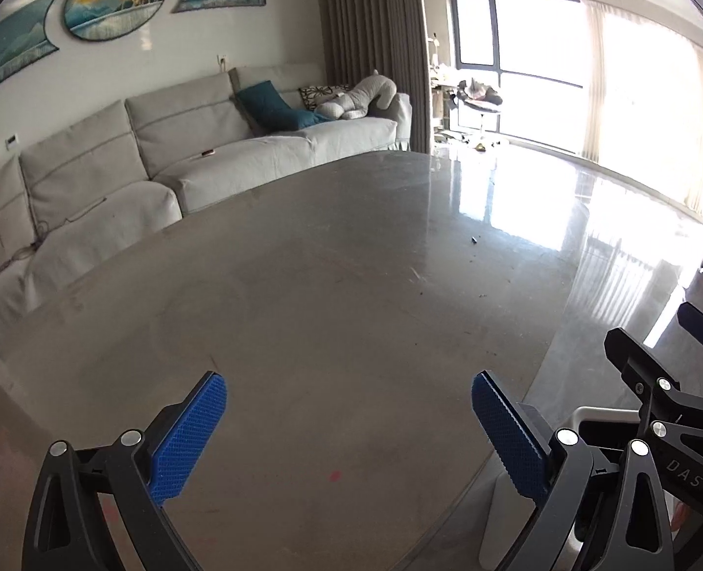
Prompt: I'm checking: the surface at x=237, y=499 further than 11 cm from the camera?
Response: yes

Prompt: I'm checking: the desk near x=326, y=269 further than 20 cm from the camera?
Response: yes

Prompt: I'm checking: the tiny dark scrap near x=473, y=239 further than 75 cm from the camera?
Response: no

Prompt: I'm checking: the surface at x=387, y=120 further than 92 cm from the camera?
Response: yes

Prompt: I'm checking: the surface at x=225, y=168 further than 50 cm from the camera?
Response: yes

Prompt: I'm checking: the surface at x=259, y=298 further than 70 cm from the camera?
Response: no

